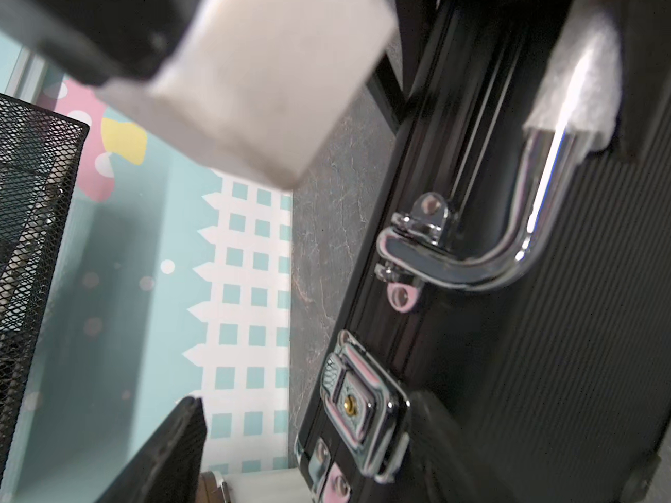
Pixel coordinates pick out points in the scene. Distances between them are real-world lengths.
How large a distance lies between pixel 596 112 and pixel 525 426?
95 millimetres

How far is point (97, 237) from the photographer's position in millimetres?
470

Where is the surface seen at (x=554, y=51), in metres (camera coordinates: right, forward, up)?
(0.048, 0.078, 0.042)

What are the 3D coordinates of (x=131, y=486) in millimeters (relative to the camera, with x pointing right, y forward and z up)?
(-38, 64, -40)

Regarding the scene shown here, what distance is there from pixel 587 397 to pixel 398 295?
0.278 feet

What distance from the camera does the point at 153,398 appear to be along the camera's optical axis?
18.68 inches

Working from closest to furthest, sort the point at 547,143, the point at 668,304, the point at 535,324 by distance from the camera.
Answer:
the point at 547,143, the point at 535,324, the point at 668,304

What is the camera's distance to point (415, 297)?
4.29 inches

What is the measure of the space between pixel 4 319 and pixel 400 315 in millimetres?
337

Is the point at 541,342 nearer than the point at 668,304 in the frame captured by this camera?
Yes

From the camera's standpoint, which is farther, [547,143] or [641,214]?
[641,214]

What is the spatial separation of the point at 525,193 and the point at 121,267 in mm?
536

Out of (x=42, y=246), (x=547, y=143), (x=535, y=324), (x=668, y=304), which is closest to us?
(x=547, y=143)

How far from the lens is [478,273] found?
0.091 meters

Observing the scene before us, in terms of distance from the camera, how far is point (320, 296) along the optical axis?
1.709 feet

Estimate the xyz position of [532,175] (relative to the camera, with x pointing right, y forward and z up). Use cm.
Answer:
(4.5, 8.4, 1.7)

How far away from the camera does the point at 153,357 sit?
0.484 m

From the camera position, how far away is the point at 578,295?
120mm

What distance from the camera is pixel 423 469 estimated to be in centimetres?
8.9

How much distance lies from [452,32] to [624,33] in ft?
0.155

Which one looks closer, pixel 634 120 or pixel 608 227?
pixel 634 120

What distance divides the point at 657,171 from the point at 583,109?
0.073m

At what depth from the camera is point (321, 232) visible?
548mm
